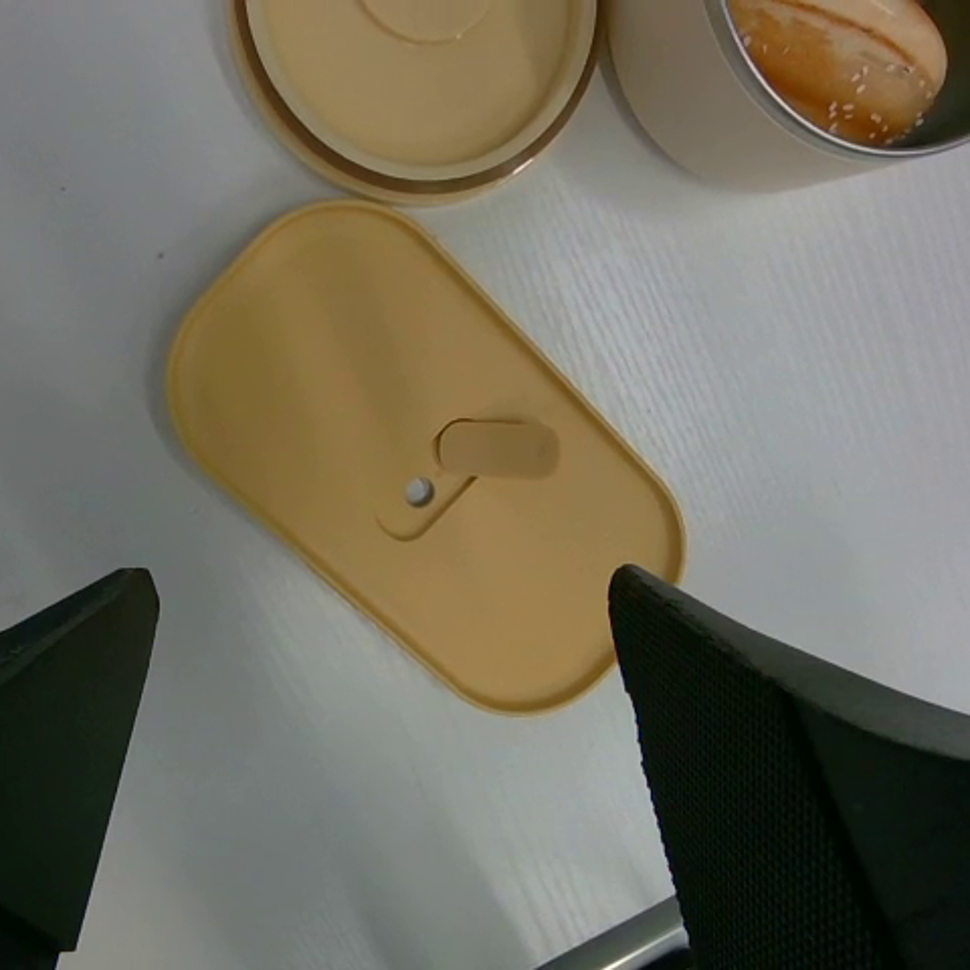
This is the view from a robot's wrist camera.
Need to move the gripper toward the round metal container at pixel (694, 89) — which way sideways should it go?
Right
Horizontal direction for moving the round metal container at pixel (694, 89) to the bun? (left/right)
Right
Someone wants to drag the round tan lid to the bun. Do they drag it right or left in the picture?
Right
